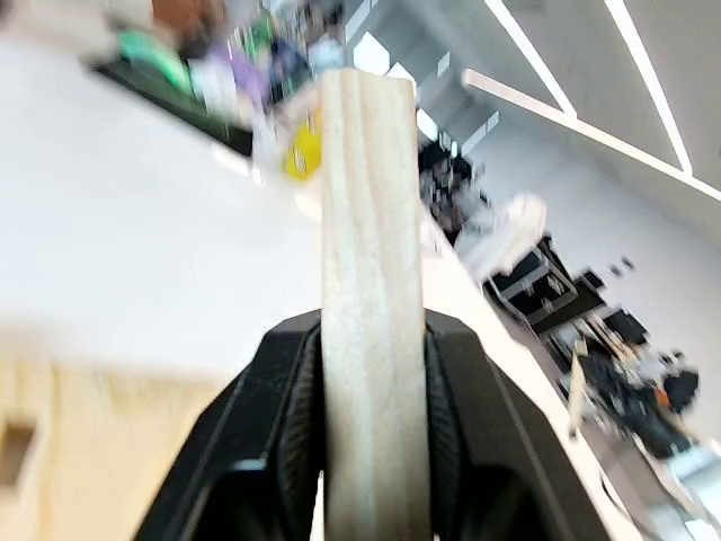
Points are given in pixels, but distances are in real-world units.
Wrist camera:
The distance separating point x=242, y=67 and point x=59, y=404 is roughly 70.0 centimetres.
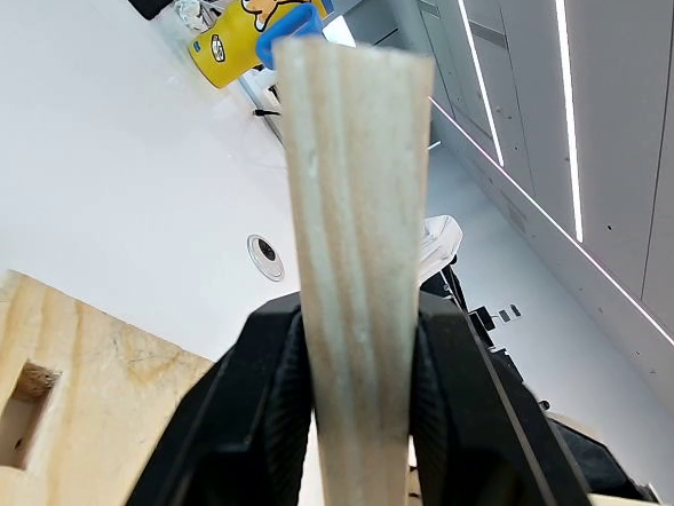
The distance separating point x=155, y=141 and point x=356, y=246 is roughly 32.2 centimetres.
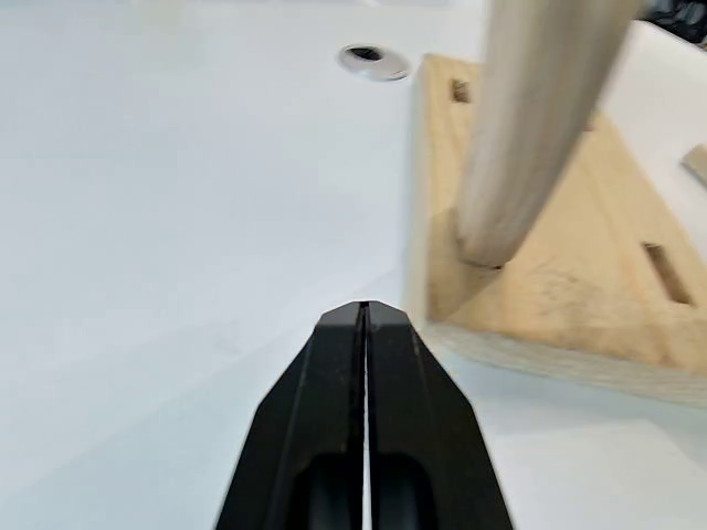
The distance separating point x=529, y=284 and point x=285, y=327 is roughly 9.6 centimetres.
